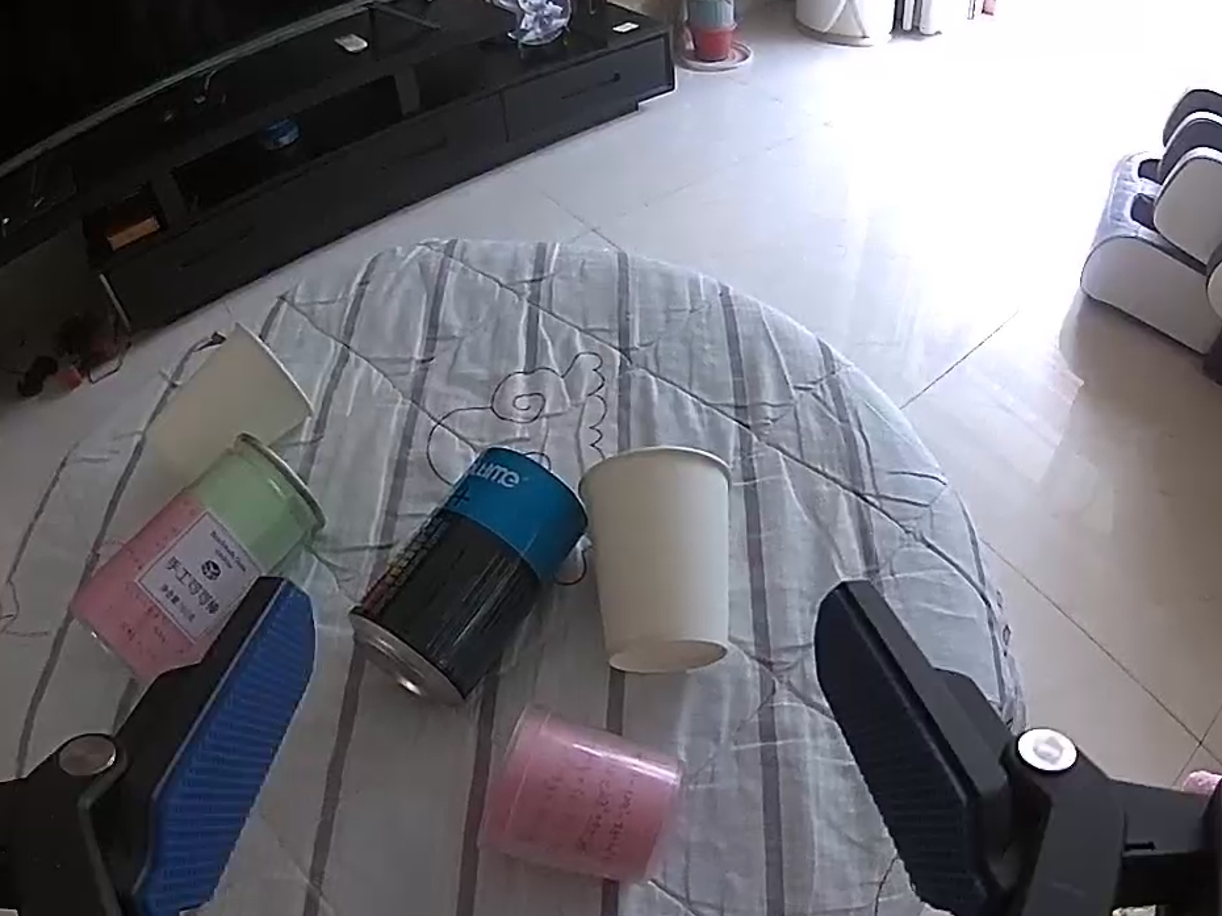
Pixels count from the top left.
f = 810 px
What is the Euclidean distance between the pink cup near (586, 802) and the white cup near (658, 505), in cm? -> That's roughly 13.4 centimeters.
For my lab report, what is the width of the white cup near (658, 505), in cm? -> Close to 6.0 centimeters.
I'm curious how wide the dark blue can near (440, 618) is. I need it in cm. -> 6.1 centimeters or so.
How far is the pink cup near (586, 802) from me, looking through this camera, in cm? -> About 27.2 centimeters from the camera.
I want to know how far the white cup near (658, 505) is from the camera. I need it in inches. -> I'd estimate 13.9 inches.
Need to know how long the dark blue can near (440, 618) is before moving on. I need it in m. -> I'd guess 0.117 meters.
